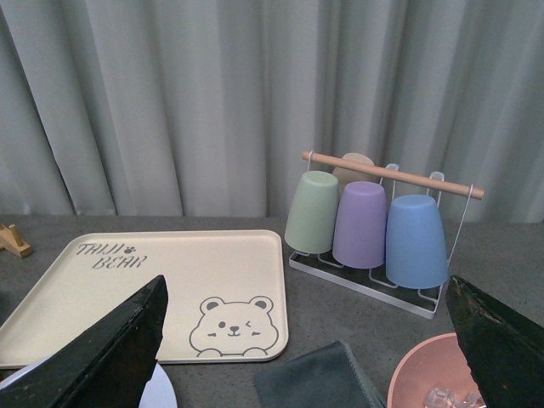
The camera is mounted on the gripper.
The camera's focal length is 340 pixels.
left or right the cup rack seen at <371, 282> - right
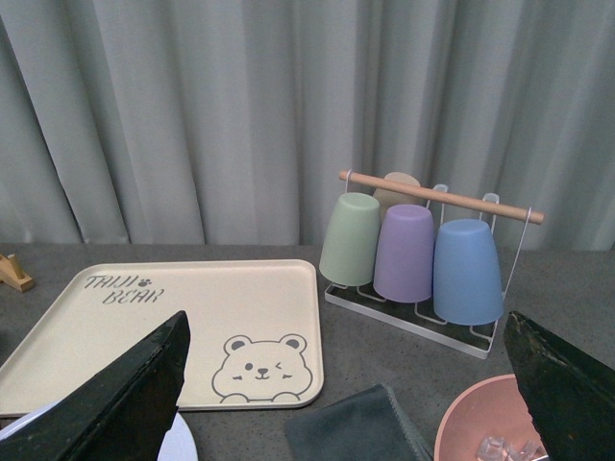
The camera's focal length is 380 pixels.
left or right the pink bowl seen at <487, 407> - right
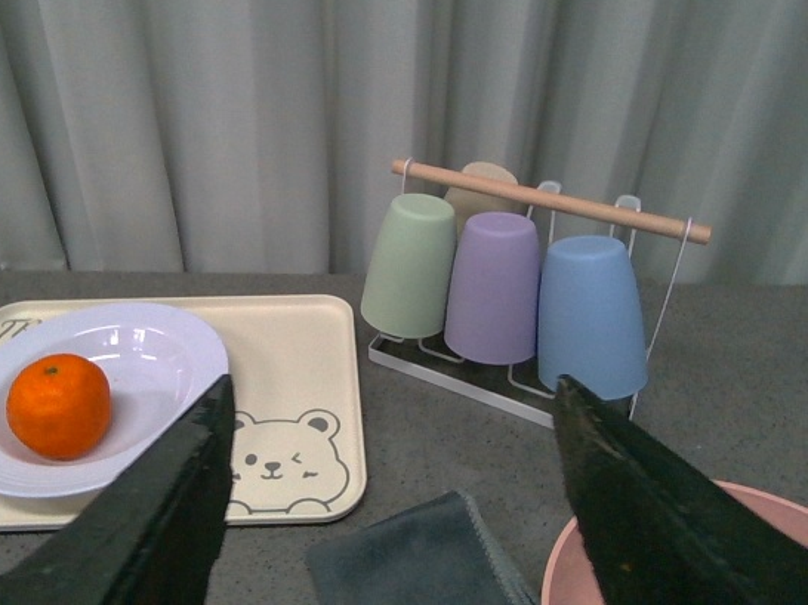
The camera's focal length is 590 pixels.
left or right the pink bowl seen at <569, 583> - right
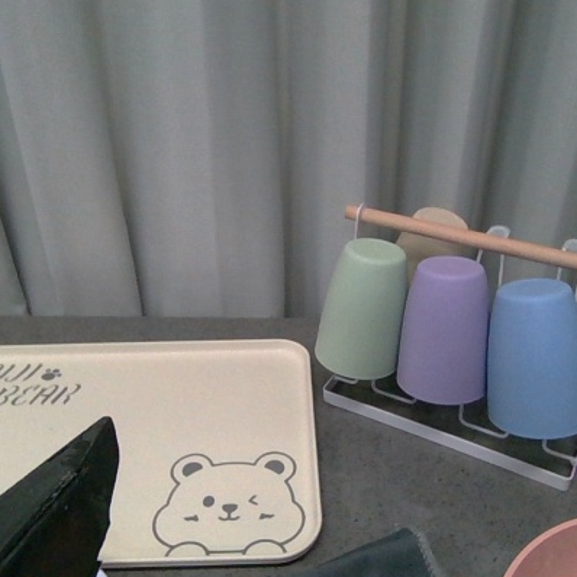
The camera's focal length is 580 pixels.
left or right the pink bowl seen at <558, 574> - right
